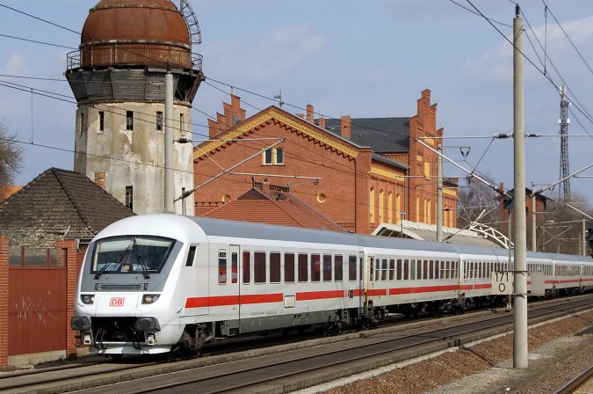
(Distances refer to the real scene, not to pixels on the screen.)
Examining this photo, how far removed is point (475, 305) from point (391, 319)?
11252 mm

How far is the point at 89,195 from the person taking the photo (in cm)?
3814

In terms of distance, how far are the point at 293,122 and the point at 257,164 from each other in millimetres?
3992

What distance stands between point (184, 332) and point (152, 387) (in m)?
4.28

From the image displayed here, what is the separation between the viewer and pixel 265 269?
25.2 meters

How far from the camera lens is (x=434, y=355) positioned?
23357 mm

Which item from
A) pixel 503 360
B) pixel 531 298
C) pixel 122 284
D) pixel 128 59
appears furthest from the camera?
pixel 531 298

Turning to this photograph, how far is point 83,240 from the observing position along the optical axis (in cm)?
3457

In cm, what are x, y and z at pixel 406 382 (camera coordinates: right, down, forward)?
(202, 340, 1933)

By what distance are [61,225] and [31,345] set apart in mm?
12661

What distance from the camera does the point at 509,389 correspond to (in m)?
19.2

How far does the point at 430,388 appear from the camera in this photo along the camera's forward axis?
19.5 m

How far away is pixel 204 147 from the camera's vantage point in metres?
70.0

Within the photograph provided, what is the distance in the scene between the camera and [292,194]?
63.4 m

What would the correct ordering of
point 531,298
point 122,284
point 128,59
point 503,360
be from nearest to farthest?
point 122,284 → point 503,360 → point 128,59 → point 531,298

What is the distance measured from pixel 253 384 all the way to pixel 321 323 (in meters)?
11.7

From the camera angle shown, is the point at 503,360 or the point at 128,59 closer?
the point at 503,360

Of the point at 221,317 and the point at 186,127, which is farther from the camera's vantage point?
the point at 186,127

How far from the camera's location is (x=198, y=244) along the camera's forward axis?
21.7m

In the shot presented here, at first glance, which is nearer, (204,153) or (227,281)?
(227,281)

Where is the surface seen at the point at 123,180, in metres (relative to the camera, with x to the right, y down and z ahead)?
(-8.00, -0.75, 49.01)

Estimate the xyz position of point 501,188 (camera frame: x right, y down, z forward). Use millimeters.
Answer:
(6594, -268, 33737)

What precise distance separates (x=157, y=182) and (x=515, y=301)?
28893mm
